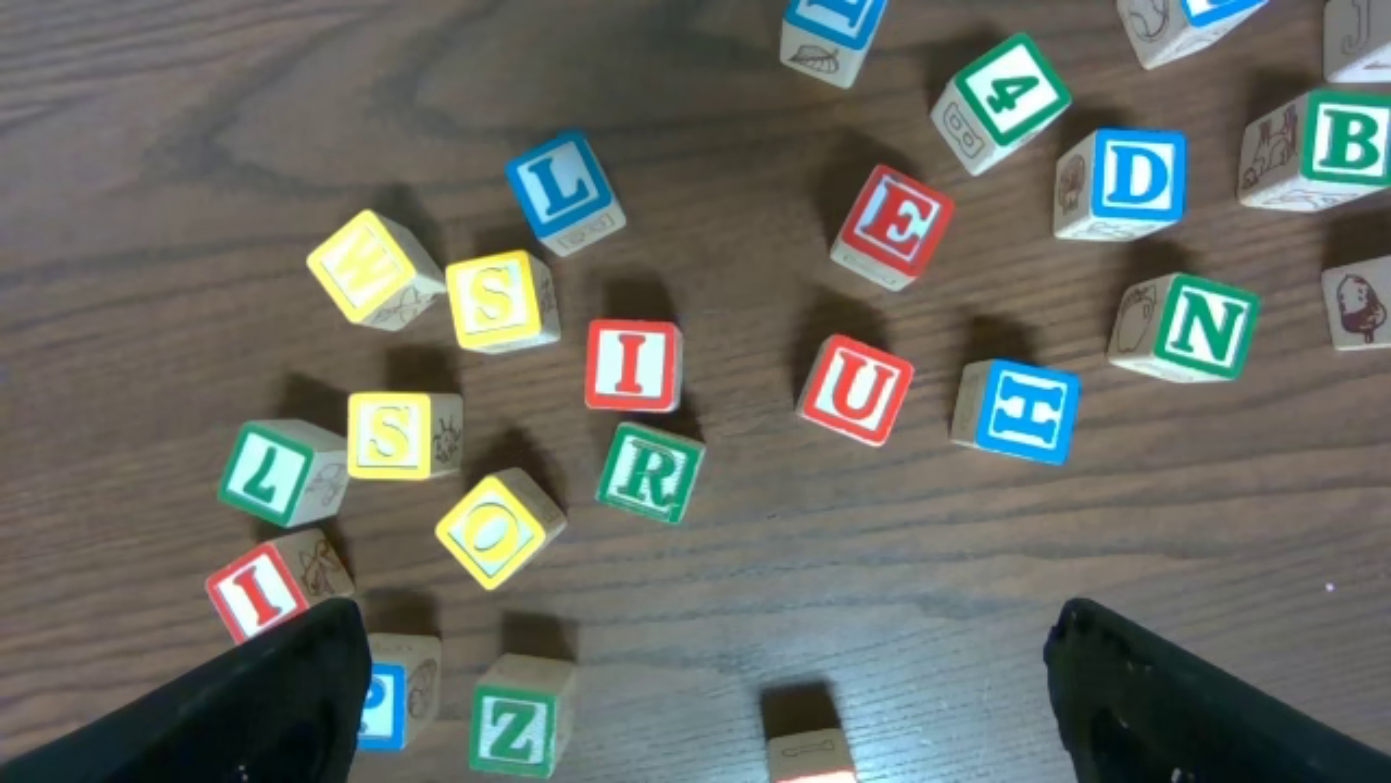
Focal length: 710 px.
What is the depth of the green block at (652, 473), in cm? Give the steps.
True span: about 3.0 cm
Edges: (609, 459), (692, 486)
Span in pixels = sqrt((692 - 609)^2 + (486 - 459)^2) = 87 px
Depth = focal length * true span / span in pixels = 710 * 3.0 / 87 = 24.5 cm
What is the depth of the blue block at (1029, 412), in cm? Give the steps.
True span: about 3.1 cm
Edges: (981, 403), (1075, 421)
Span in pixels = sqrt((1075 - 981)^2 + (421 - 403)^2) = 96 px
Depth = focal length * true span / span in pixels = 710 * 3.1 / 96 = 22.9 cm
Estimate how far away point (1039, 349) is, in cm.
26.4
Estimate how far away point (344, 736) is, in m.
0.092
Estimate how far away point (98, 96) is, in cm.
28.7
